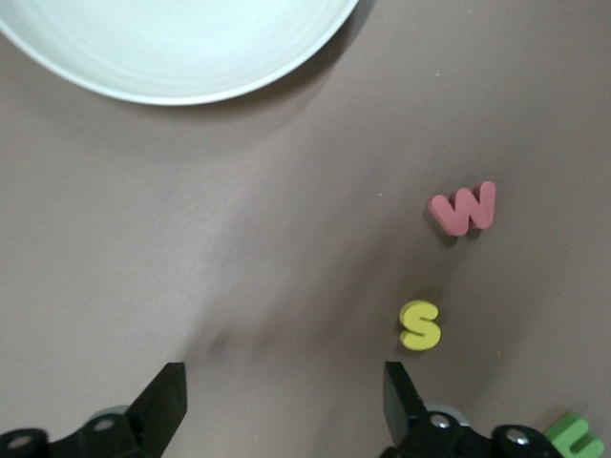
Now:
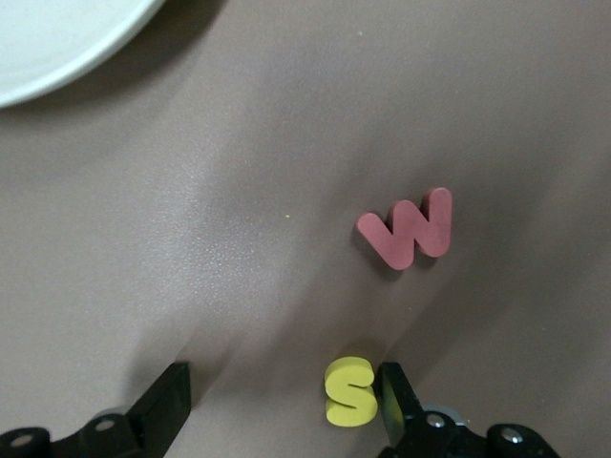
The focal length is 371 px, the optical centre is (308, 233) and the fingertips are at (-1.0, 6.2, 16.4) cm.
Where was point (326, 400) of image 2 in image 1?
[402, 330]
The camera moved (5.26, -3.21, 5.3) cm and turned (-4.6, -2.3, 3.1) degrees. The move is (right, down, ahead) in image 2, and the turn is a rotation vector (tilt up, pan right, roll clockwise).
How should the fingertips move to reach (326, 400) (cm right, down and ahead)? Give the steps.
Same point in image 1: (402, 330)
Lens distortion: small
Corrected for the turn = (402, 330) rotated by (4.6, 2.3, -3.1) degrees = (421, 294)
Parallax in y = 294 - 400 = -106 px
Pixels from centre = 294 - 233 = 61 px
Depth = (focal length * move down - pixels from centre * move ahead) / parallax = (371 * (-3.21) - 61 * 5.3) / (-106) = (-1190.91 - 323.3) / (-106) = -1514.21 / (-106) = 14.3 cm
Right of the camera = (x - centre x) * depth / focal length = (326 - 308) * 14.3 / 371 = 0.7 cm
Down from the camera = (y - centre y) * depth / focal length = (400 - 233) * 14.3 / 371 = 6.4 cm
From the fingertips = (right, down, depth) - fingertips = (0.7, 6.4, 14.3) - (-1.0, 6.2, 16.4) = (1.7, 0.2, -2.1) cm
Would the fingertips close on that exact spot? yes
